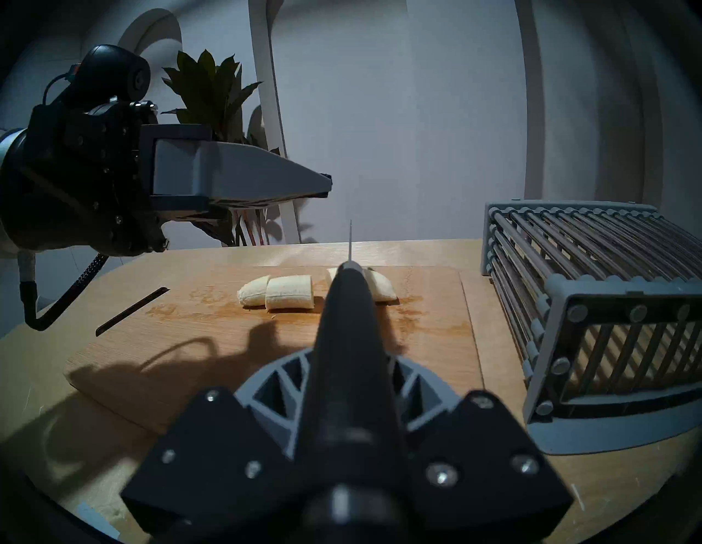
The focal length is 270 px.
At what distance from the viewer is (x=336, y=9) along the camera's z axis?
120.2 centimetres

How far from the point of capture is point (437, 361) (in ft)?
0.582

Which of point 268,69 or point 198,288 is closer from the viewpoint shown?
point 198,288

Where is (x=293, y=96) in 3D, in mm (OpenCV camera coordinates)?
(-316, -1024, 1460)

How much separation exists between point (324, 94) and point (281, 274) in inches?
57.49

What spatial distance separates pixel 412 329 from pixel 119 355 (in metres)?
0.270

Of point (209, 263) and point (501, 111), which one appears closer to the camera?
point (209, 263)

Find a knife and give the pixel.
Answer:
(345, 334)

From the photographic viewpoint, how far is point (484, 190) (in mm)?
1236

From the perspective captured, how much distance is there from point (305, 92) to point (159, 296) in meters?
1.527

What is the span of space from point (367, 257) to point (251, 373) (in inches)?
10.97

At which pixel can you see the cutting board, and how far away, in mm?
(190,341), 234 mm

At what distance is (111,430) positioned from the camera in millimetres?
158

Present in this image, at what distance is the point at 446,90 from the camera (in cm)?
110.7

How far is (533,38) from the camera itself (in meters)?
1.021

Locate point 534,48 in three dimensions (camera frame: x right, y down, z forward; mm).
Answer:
(940, -1126, 1043)

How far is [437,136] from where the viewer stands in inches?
47.23

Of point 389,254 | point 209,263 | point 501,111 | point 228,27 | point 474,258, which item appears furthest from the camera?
point 228,27

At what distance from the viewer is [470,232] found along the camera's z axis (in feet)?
4.388
